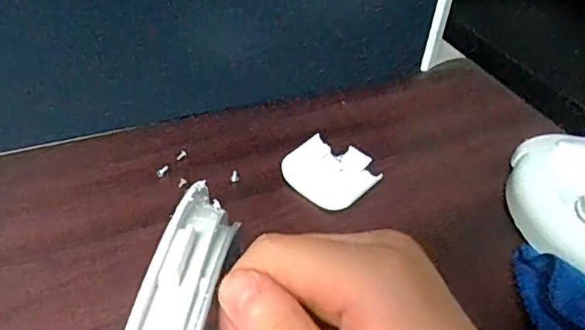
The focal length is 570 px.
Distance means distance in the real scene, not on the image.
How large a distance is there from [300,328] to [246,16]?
475 millimetres

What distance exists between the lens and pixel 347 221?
48.5 centimetres

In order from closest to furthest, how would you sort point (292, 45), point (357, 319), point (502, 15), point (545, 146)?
point (357, 319)
point (545, 146)
point (292, 45)
point (502, 15)

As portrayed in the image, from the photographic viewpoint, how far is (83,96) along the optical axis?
0.534 metres

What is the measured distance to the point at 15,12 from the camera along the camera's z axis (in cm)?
49.8

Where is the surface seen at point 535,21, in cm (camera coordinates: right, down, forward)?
(28.5, -16.8, 66.3)

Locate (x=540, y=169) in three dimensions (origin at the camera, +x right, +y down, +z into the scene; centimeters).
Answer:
(23.2, 0.4, 52.9)

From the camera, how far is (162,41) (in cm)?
56.3

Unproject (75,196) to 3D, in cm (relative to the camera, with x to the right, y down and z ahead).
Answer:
(-18.0, 2.6, 47.0)

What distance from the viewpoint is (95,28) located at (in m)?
0.531

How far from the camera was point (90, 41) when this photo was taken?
20.92 inches

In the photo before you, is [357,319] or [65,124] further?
[65,124]

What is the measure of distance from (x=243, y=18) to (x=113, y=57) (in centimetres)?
13.9

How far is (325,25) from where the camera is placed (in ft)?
2.059

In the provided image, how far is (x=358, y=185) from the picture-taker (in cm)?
50.1

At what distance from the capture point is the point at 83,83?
53.3 centimetres

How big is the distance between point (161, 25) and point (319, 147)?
0.199 meters

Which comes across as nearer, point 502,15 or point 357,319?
point 357,319

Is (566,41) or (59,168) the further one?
(566,41)

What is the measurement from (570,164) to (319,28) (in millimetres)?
292

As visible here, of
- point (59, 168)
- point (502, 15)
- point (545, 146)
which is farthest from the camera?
point (502, 15)

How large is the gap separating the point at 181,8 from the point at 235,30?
0.059 meters
